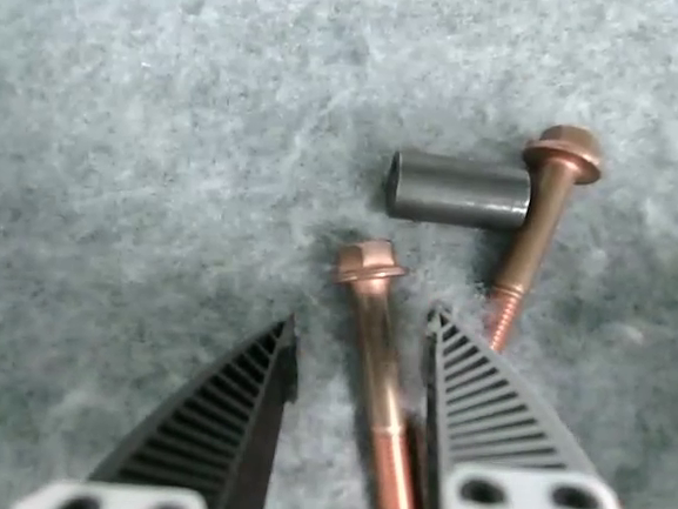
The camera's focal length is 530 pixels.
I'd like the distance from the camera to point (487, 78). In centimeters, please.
~15.9 cm.
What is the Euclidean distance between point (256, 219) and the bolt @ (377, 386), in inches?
~2.2 in.
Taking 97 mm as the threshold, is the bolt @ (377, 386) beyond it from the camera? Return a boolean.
True
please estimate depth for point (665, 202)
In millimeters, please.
~154 mm.
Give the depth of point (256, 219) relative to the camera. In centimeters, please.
~14.4 cm.
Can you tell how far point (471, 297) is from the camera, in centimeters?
~14.4 cm.
